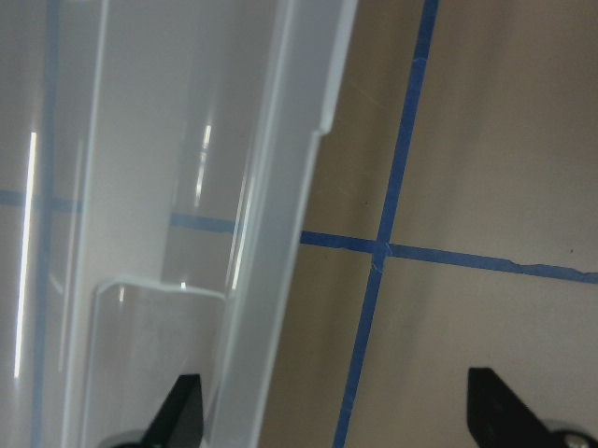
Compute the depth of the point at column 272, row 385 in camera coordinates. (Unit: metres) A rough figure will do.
roughly 0.35 m
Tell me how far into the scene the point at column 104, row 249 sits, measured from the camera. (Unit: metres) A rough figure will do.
roughly 0.31 m
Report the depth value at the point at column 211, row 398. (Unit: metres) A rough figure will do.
roughly 0.34 m
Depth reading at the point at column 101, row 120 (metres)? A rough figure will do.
roughly 0.29 m
